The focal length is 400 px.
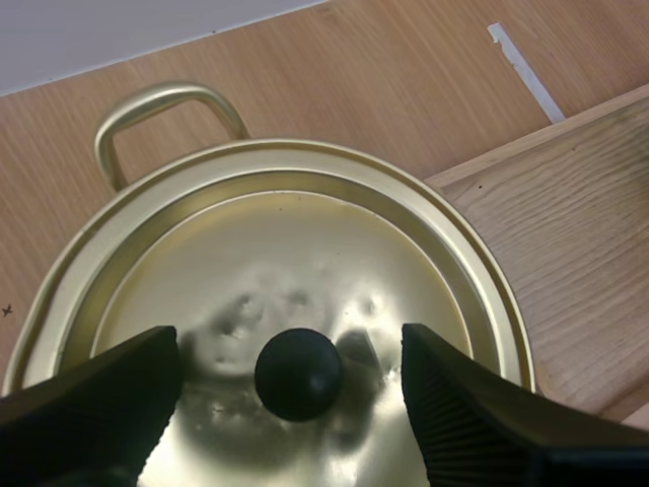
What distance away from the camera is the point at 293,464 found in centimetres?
12.1

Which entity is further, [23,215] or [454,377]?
[23,215]

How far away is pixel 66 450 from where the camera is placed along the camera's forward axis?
6.8 cm

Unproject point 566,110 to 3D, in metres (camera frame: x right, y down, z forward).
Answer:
(0.163, -0.092, 0.271)

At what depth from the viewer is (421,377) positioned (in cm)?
9.7

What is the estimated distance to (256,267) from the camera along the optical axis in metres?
0.14

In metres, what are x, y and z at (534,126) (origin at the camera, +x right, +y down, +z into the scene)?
(0.137, -0.078, 0.264)

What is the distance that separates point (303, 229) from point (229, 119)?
5.1cm

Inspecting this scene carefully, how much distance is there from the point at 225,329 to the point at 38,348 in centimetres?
5.7

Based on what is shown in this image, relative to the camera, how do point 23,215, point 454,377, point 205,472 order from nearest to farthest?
point 454,377, point 205,472, point 23,215

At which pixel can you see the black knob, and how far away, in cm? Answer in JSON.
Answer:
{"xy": [297, 373], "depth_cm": 10.5}

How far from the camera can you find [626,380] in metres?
0.21

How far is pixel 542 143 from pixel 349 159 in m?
0.14

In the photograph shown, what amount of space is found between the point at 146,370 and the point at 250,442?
44 mm

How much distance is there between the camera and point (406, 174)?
15.5 centimetres

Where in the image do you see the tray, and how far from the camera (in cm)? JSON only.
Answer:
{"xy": [568, 254], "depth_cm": 23.0}

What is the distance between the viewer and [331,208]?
6.04 inches

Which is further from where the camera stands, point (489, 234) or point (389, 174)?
point (489, 234)

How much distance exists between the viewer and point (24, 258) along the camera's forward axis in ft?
0.64
